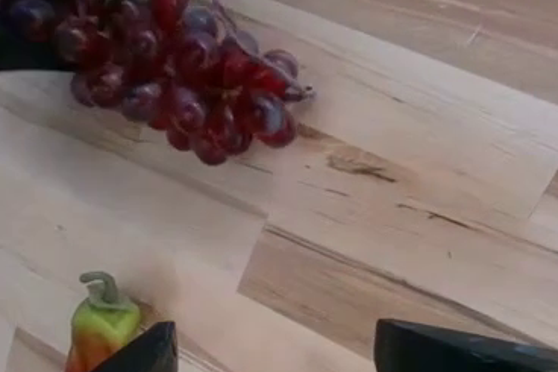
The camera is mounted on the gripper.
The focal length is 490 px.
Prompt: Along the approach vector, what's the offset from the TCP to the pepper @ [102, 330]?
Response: Looks like 11.5cm.

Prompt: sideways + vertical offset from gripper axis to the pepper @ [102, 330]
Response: It's 7.6cm left and 6.2cm down in the gripper's frame.

